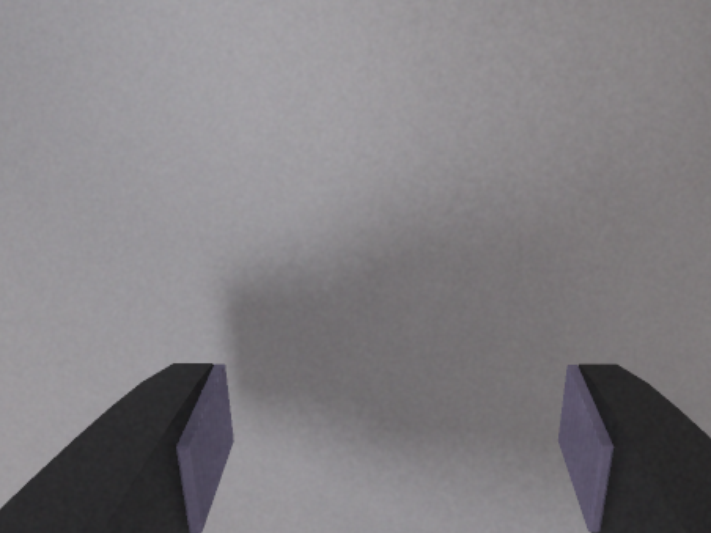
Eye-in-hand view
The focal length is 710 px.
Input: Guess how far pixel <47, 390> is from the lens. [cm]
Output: 16 centimetres
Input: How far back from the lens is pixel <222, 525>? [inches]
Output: 7 inches
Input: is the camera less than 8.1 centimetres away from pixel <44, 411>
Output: No
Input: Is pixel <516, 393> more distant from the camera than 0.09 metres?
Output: Yes
